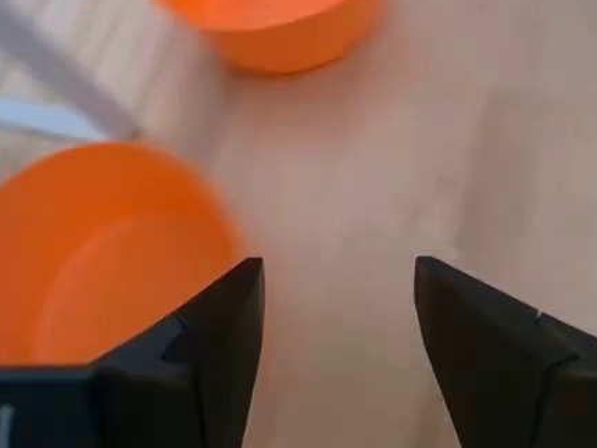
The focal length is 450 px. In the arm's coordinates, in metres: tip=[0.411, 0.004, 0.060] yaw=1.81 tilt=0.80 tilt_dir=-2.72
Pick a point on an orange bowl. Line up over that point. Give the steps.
Orange bowl: at (96, 242)
Spot straight below the gripper: (362, 327)
Offset right in the picture ~ -0.115 m
Offset up in the picture ~ 0.039 m
Picture right, in the arm's axes = (cos(yaw), sin(yaw)) = (cos(1.81), sin(1.81)) = (-0.237, 0.972)
Picture up, in the arm's axes = (-sin(yaw), cos(yaw)) = (-0.972, -0.237)
Move = offset right * picture right + offset up * picture up = -0.115 * (-0.237, 0.972) + 0.039 * (-0.972, -0.237) = (-0.011, -0.121) m
Target = tip + move = (0.411, 0.004) + (-0.011, -0.121) = (0.400, -0.117) m
Length of the move = sqrt((-0.011)**2 + (-0.121)**2) = 0.121 m
Already lined up (within 0.02 m)? 0.121 >= 0.02, so no
